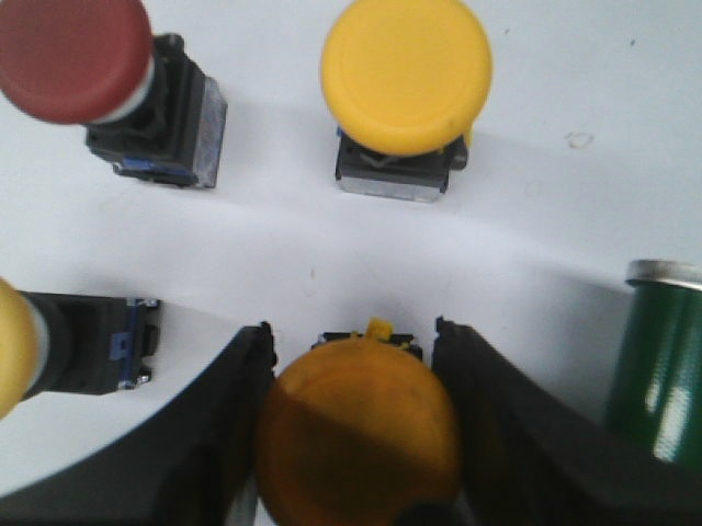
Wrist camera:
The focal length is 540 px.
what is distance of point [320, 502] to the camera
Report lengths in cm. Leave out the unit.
9.7
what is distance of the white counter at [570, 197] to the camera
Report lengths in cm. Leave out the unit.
19.0
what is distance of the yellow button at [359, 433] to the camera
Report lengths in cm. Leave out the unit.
10.0
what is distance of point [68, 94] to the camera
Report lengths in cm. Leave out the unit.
12.3
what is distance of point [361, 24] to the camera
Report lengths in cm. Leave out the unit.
12.1
